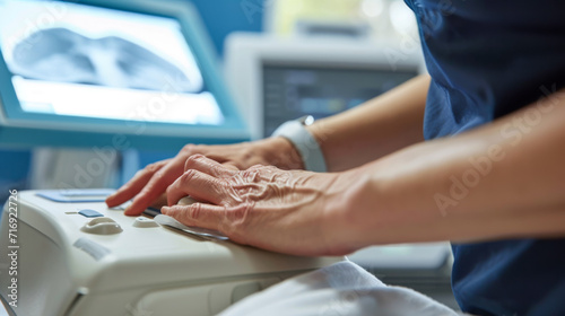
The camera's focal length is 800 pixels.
Estimate the camera's range to the silver watch. Tell me briefly. Maybe 844 millimeters.
Estimate depth: point (293, 263). Tell me briefly. Somewhere near 663 millimeters.
How far apart, point to point, are the silver watch located at (303, 142) and point (415, 176)? Tell me briefly. Best guess: 263 millimeters.
the depth at point (415, 176)? Tell me briefly. About 594 millimeters.
Which is farther out, point (377, 192) or point (114, 16)? Answer in a sentence. Point (114, 16) is the more distant one.
I'd like to know the distance between point (293, 263) and point (377, 192). Tell me briefly. roughly 107 millimeters
